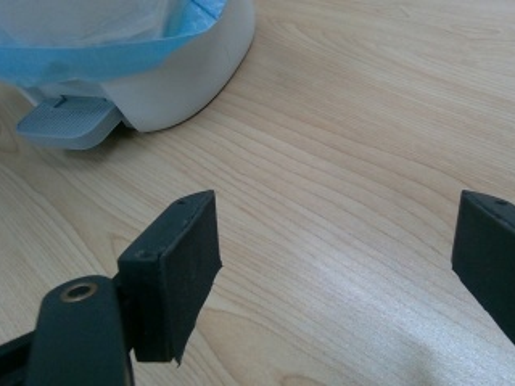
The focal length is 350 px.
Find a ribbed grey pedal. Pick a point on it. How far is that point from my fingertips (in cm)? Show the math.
Where the fingertips would meet: at (332, 213), depth ≈ 11.2 cm
Ribbed grey pedal: at (70, 123), depth ≈ 23.1 cm
Ahead = object depth - fingertip depth = 23.1 - 11.2 = 11.9 cm
Right of the fingertips ≈ -16.5 cm
Down from the fingertips ≈ -5.3 cm
Distance = √(ahead² + right² + down²) = √(11.9² + (-16.5)² + (-5.3)²) = 21.0 cm
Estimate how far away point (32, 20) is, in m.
0.178
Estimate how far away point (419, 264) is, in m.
0.163
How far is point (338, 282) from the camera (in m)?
0.164
